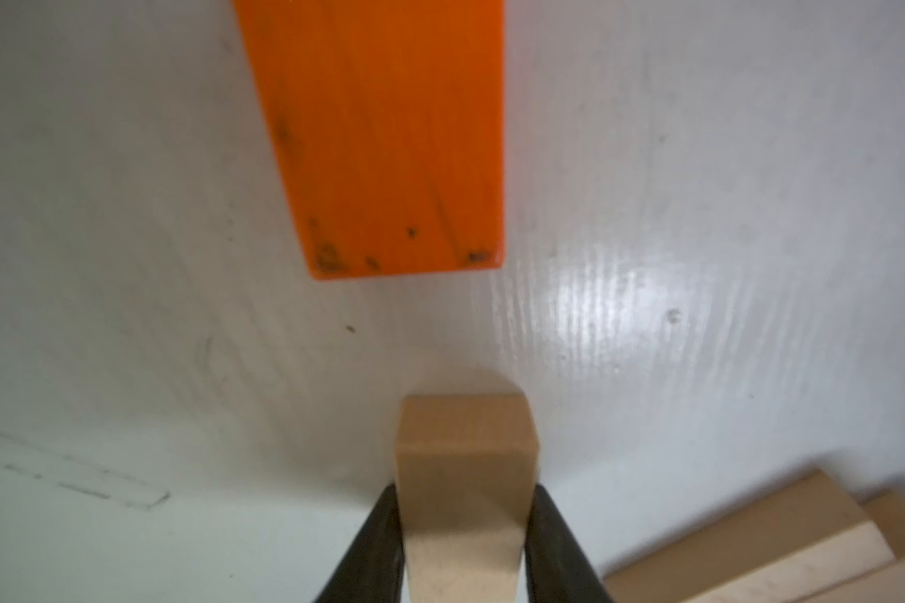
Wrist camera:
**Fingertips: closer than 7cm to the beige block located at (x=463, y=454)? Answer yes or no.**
Yes.

